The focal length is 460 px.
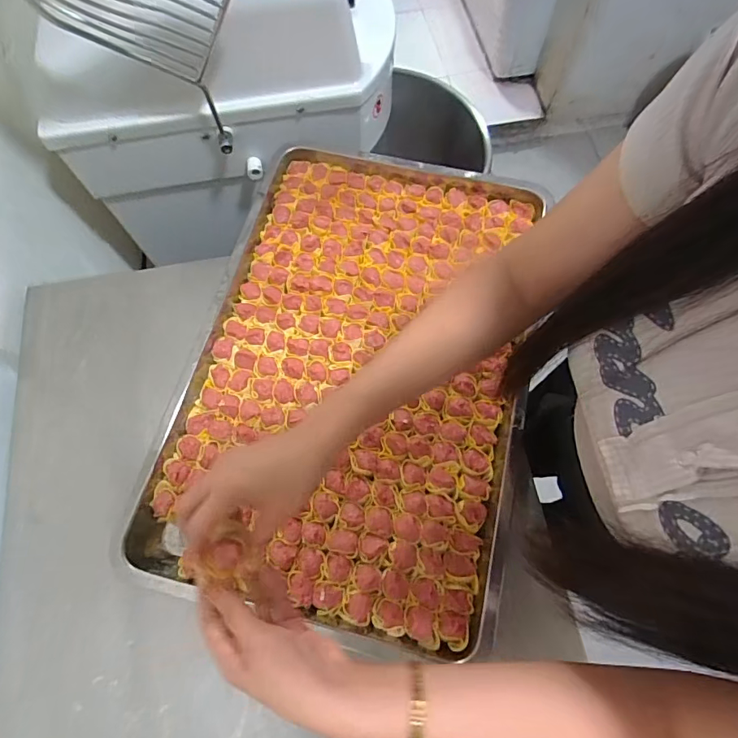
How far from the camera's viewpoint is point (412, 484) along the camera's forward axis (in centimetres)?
49.9

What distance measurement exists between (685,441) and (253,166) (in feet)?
2.28

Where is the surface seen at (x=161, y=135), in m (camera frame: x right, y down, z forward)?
(-0.297, -0.334, 0.653)

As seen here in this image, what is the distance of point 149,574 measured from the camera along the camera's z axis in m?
0.46

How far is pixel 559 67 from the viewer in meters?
1.43

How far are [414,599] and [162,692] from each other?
27.0 cm

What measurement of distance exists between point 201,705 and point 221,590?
0.694ft

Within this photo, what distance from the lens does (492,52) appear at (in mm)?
1516

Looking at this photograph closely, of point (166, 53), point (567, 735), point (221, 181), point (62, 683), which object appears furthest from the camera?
point (221, 181)

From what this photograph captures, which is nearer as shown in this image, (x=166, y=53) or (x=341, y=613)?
(x=341, y=613)

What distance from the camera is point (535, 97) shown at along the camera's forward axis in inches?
61.72

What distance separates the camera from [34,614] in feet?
1.55

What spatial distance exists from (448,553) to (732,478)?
12.68 inches

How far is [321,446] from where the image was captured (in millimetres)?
349

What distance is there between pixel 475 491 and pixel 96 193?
724mm

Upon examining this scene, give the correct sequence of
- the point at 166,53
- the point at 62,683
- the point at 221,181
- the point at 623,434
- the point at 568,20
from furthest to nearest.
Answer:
the point at 568,20
the point at 221,181
the point at 166,53
the point at 62,683
the point at 623,434

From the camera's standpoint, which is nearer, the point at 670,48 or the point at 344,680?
the point at 344,680

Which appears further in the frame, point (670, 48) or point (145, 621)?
point (670, 48)

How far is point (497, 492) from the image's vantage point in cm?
49.9

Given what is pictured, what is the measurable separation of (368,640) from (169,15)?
68.1 centimetres

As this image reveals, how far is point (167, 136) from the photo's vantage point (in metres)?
0.66

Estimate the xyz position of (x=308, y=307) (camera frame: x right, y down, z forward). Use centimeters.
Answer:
(-7.6, -7.7, 57.7)

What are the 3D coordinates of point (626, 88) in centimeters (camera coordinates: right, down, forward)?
(81.8, -89.4, 146.1)
